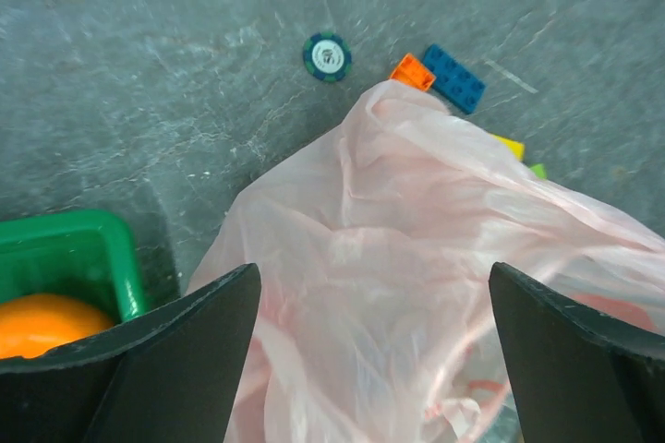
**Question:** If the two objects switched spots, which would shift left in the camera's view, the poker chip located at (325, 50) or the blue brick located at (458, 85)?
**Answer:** the blue brick

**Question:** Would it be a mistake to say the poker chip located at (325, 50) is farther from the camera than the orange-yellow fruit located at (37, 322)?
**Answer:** no

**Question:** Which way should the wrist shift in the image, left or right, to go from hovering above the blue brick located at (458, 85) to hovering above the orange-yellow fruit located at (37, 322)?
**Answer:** left

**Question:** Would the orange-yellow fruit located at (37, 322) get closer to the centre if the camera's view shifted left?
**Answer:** yes

